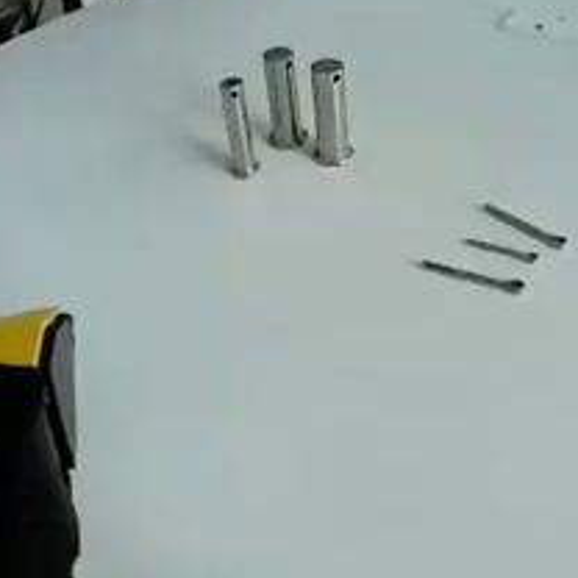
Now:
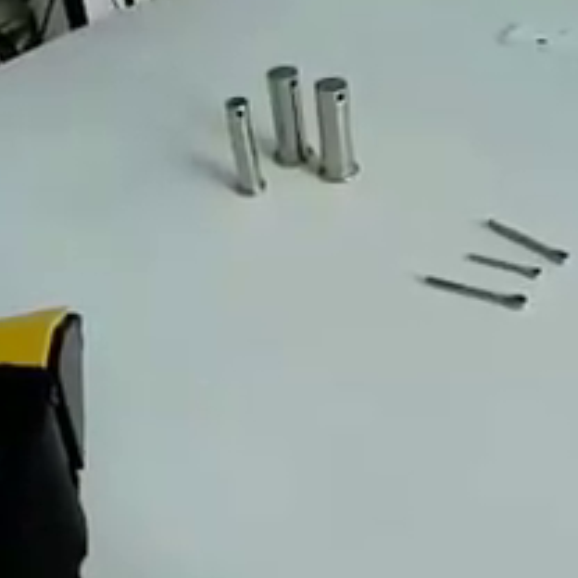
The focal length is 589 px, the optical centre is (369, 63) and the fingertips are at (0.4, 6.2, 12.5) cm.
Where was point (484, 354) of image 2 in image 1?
[482, 343]
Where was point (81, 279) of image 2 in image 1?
[77, 265]
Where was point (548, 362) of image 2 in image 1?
[548, 352]
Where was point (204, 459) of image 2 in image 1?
[198, 448]
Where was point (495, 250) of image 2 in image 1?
[491, 234]
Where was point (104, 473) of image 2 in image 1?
[97, 472]
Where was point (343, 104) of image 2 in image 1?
[339, 86]
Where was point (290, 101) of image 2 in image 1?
[285, 83]
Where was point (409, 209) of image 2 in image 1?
[405, 194]
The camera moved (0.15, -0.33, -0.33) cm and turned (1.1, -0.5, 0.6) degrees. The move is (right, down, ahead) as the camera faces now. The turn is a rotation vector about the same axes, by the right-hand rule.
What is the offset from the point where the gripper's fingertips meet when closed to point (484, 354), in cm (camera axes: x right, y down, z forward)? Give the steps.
In image 1: (482, 343)
Lens distortion: too large to triangulate
Depth ≈ 24.0 cm
Right of the camera ≈ 5.2 cm
Down from the camera ≈ 13.2 cm
Offset = (right, down, depth) − fingertips = (5.2, 13.2, 24.0) − (0.4, 6.2, 12.5) = (4.8, 7.0, 11.5) cm
Is that point where the fingertips would close? no
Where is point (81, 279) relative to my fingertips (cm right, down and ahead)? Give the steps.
In image 1: (77, 265)
Lens distortion: too large to triangulate
Depth ≈ 28.4 cm
Right of the camera ≈ -16.0 cm
Down from the camera ≈ 12.0 cm
Offset = (right, down, depth) − fingertips = (-16.0, 12.0, 28.4) − (0.4, 6.2, 12.5) = (-16.4, 5.8, 15.9) cm
Is that point where the fingertips would close? no
